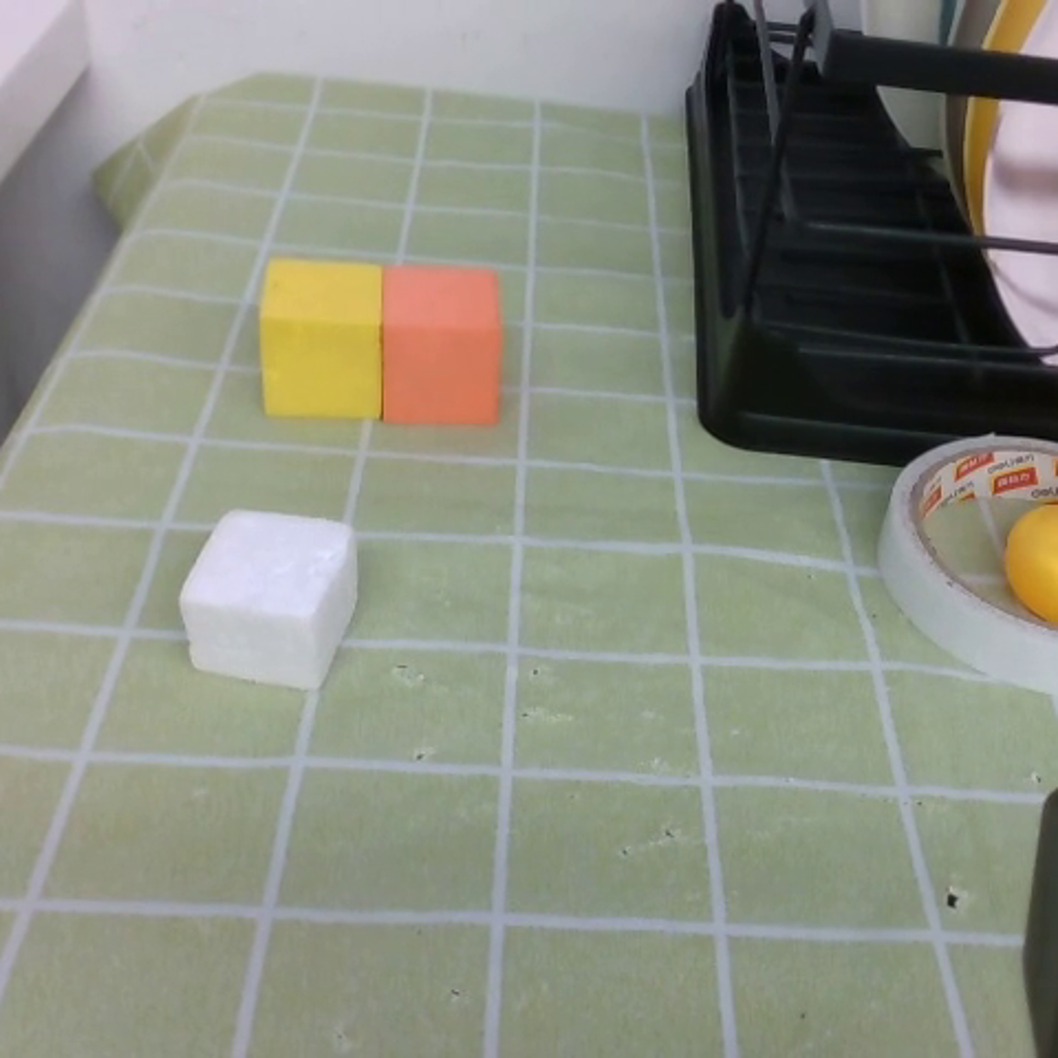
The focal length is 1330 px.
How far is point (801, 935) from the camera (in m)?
0.266
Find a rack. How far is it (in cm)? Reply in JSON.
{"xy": [805, 353], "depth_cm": 37.9}
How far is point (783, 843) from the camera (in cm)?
28.3
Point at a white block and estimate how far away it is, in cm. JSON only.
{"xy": [267, 598], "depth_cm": 29.1}
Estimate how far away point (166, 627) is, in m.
0.317
